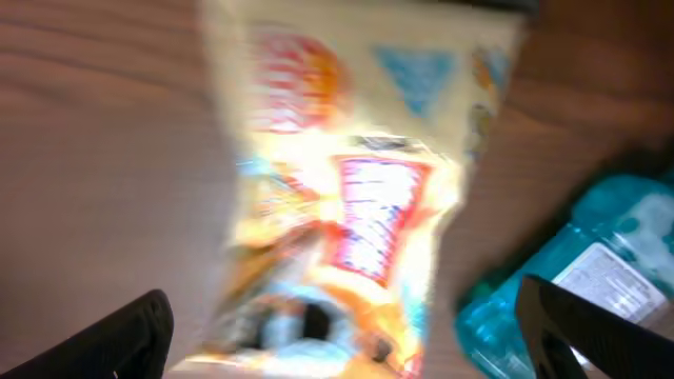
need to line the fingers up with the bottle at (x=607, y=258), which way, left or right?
Right.

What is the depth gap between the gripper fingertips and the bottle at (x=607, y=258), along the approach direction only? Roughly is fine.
70mm.

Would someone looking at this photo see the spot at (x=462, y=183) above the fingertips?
Yes.

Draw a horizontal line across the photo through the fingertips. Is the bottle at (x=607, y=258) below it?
No.

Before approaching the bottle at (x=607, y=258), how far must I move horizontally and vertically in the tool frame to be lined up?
Right 138mm, then down 33mm.

